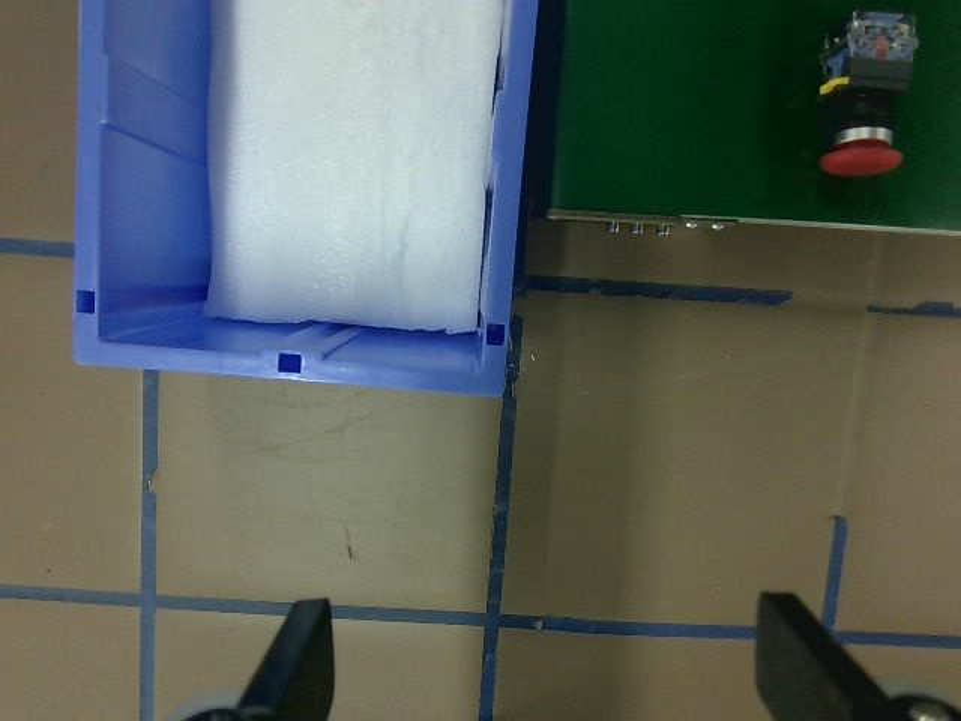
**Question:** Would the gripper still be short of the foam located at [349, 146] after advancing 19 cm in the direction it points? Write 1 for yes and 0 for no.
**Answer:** 1

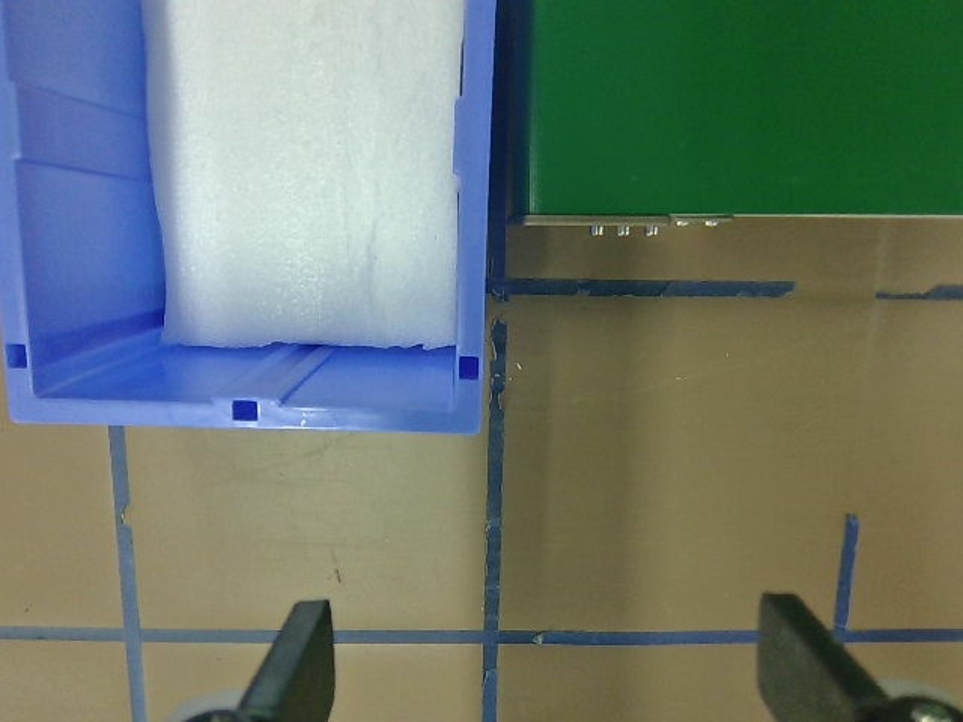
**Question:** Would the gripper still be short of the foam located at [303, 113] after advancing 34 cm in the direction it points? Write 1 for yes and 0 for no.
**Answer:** 0

